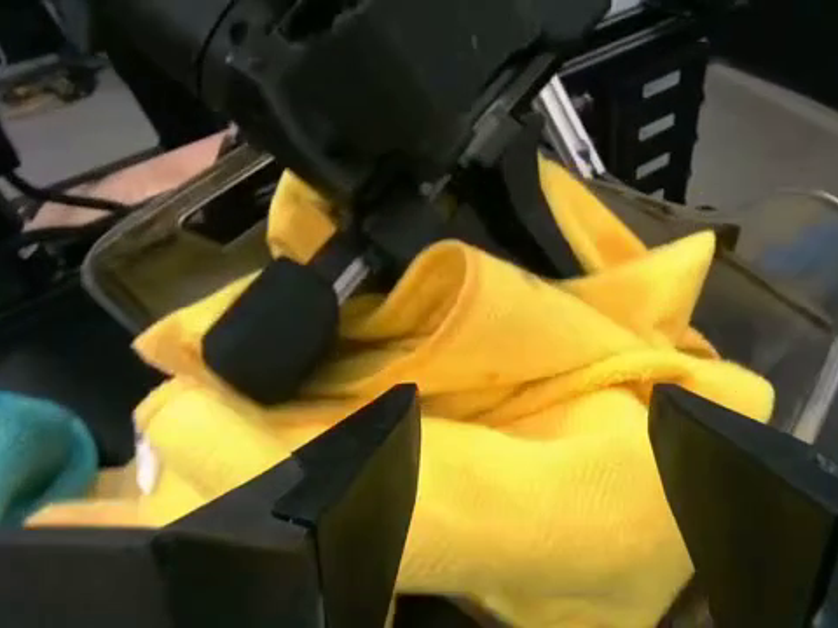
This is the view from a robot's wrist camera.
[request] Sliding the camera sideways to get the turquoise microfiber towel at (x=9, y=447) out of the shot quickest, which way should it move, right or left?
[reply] right
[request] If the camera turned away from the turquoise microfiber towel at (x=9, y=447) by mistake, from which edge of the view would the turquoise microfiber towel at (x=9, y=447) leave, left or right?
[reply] left
